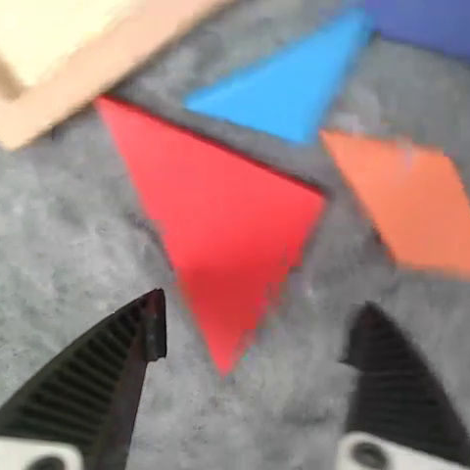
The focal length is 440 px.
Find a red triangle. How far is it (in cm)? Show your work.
Position in the image: (235, 222)
Opposite edges: (162, 236), (289, 178)
Size in the image = √((289 - 162)² + (236 - 178)²) = 140 px
Physical size ≈ 4.1 cm
Depth = focal length × physical size / size in the image = 440 × 4.1 / 140 = 12.9 cm
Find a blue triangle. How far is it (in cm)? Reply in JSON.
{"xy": [281, 97], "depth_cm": 11.5}
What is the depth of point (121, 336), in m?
0.108
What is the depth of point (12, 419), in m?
0.080
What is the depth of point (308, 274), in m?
0.145
